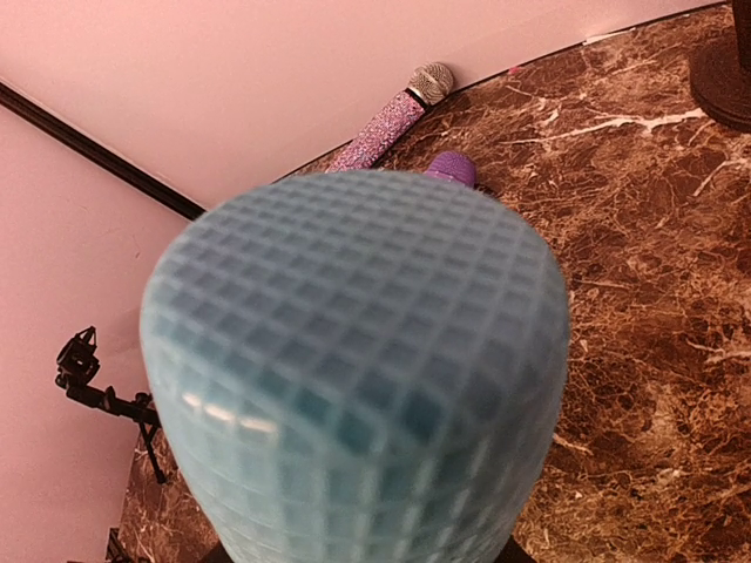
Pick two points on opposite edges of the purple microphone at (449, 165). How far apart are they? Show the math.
Physical size ≈ 3.9 cm
Opposite edges: (433, 161), (476, 173)
Size in the image = √((476 - 433)² + (173 - 161)²) = 45 px
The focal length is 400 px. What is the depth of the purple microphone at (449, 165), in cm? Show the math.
Distance from the camera = focal length × physical size / size in the image = 400 × 3.9 / 45 = 34.7 cm
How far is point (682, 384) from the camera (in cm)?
17.8
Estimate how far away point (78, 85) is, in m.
0.540
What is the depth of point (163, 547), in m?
0.077
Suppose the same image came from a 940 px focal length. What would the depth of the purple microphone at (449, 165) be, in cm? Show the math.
Distance from the camera = focal length × physical size / size in the image = 940 × 3.9 / 45 = 81.5 cm
